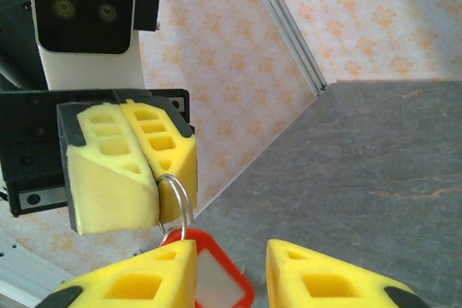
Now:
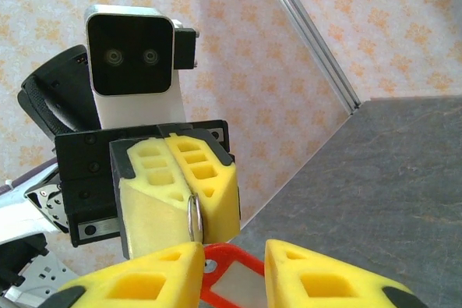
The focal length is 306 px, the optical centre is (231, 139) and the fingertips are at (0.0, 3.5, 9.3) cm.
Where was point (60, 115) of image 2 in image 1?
[1, 68]
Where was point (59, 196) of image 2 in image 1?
out of view
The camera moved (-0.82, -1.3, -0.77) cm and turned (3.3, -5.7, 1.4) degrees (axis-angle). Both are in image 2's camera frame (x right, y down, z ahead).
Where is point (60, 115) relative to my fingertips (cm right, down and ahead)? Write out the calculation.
Same point in image 1: (1, 68)
Lens distortion: small
Without the rotation = (1, 68) rotated by (-3.3, 5.7, -1.4) degrees = (46, 95)
Shift in y = 95 - 115 = -20 px
Pixels from centre = 95 - 139 = -44 px
Depth = (focal length · move down - pixels from centre · move ahead) / shift = (306 · (-1.3) - (-44) · (-0.77)) / (-20) = (-397.8 - 33.88) / (-20) = -431.68 / (-20) = 21.6 cm
Right of the camera = (x - centre x) · depth / focal length = (60 - 231) · 21.6 / 306 = -12.1 cm
Down from the camera = (y - centre y) · depth / focal length = (115 - 139) · 21.6 / 306 = -1.7 cm
From the fingertips = (right, down, depth) - fingertips = (-12.1, -1.7, 21.6) - (0.0, 3.5, 9.3) = (-12.1, -5.2, 12.3) cm
Is that point where the fingertips would close? no
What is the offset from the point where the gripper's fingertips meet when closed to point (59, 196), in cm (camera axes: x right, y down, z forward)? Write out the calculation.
Same point in image 1: out of view, so can't triangulate
Depth by eye ≈ 26.9 cm
Right of the camera ≈ -15.3 cm
Down from the camera ≈ 5.1 cm
From the fingertips = (right, down, depth) - fingertips = (-15.3, 5.1, 26.9) - (0.0, 3.5, 9.3) = (-15.3, 1.6, 17.6) cm
Is that point where the fingertips would close? no
